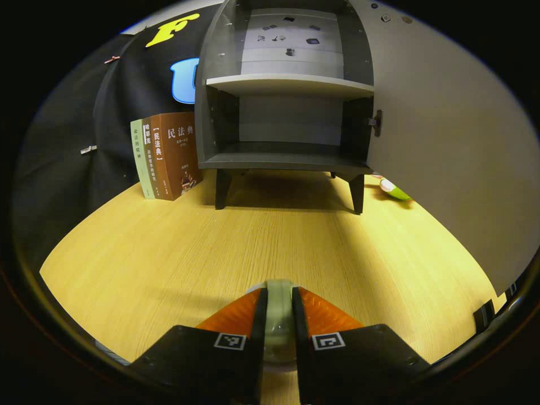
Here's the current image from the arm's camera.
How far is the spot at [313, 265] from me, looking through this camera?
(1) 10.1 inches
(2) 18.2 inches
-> (1)
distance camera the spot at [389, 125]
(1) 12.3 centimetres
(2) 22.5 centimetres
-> (2)
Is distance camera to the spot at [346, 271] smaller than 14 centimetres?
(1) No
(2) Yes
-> (1)
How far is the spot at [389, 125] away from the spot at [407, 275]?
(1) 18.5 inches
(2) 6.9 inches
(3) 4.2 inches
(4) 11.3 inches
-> (4)
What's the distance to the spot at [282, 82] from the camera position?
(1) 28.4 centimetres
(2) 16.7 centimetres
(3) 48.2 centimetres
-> (1)
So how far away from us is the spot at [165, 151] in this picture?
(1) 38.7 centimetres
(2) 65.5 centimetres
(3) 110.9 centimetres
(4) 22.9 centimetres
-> (1)
